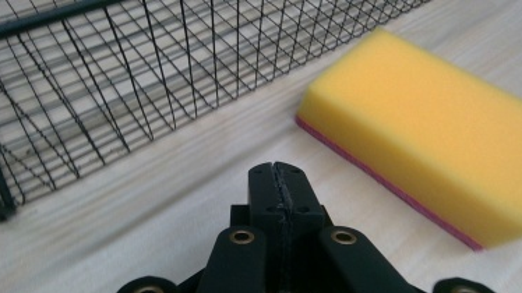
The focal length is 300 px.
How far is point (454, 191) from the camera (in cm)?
13.0
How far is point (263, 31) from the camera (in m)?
0.209
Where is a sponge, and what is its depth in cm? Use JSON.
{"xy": [433, 140], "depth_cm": 13.6}
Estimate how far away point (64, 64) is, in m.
0.189
